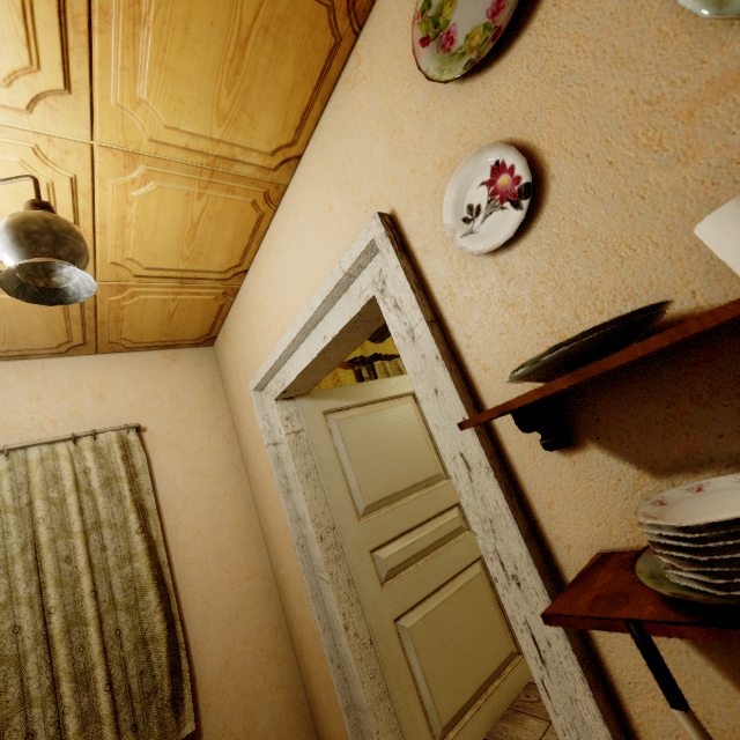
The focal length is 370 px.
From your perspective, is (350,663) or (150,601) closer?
(350,663)

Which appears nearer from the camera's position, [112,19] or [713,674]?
[713,674]

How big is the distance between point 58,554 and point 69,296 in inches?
66.1

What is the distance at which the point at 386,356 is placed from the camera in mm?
3863

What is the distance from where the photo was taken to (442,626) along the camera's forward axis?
2.13 m

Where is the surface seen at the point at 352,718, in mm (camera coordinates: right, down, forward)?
(-90, 1748, 1855)

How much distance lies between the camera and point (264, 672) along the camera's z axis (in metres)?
2.30

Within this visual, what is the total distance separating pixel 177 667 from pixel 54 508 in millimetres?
1101

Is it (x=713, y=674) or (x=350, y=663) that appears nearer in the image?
(x=713, y=674)

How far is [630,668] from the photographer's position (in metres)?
0.86

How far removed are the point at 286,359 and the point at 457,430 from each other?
1129 mm

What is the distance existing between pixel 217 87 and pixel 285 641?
299 cm

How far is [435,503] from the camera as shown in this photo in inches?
97.7

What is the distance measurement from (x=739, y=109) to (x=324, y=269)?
1317mm

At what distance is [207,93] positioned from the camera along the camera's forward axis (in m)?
1.31

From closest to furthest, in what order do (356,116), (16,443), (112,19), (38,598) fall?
(112,19), (356,116), (38,598), (16,443)

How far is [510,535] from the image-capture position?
3.28ft

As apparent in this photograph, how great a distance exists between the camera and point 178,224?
179 centimetres

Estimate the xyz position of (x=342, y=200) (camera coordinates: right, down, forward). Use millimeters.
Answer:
(-110, -683, 1491)

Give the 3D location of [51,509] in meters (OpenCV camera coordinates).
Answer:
(-1.75, 0.76, 2.03)

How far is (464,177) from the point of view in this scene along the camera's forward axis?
3.36ft

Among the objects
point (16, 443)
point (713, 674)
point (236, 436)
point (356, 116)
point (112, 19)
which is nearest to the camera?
point (713, 674)

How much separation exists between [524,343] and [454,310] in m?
0.24
